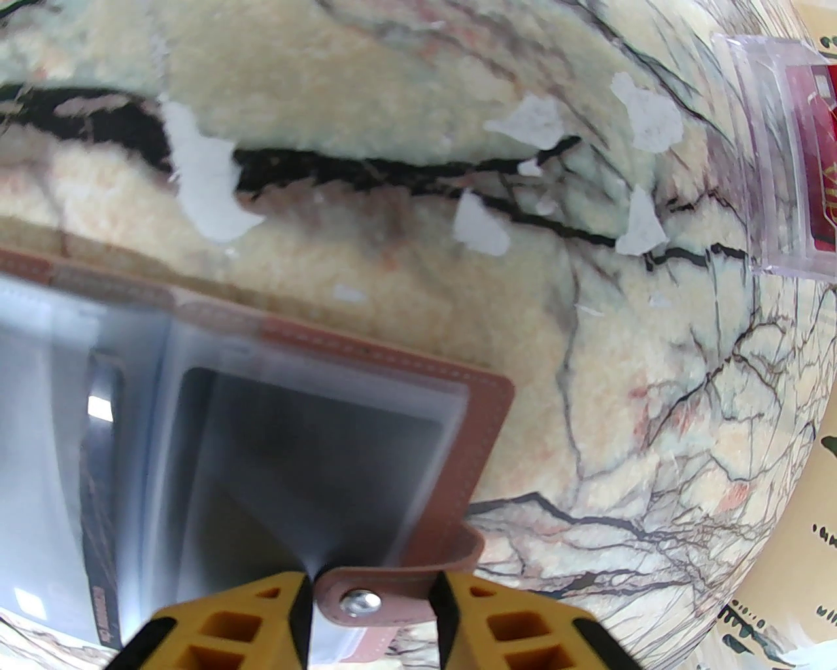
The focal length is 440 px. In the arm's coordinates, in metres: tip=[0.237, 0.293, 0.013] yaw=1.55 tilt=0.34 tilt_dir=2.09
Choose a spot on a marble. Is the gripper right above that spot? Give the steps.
Marble: at (672, 377)
Going straight down, the gripper lands at: (387, 556)
Error right in the picture: about 0.109 m
Error up in the picture: about 0.021 m
Picture right, in the arm's axes = (cos(yaw), sin(yaw)) = (cos(1.55), sin(1.55)) = (0.021, 1.000)
Picture up, in the arm's axes = (-sin(yaw), cos(yaw)) = (-1.000, 0.021)
Move = error right * picture right + error up * picture up = 0.109 * (0.021, 1.000) + 0.021 * (-1.000, 0.021) = (-0.019, 0.109) m
Goal = tip + move = (0.237, 0.293) + (-0.019, 0.109) = (0.218, 0.402) m
Distance to move = sqrt((-0.019)^2 + 0.109^2) = 0.111 m
Lined up (within 0.02 m)? 0.111 >= 0.02, so no
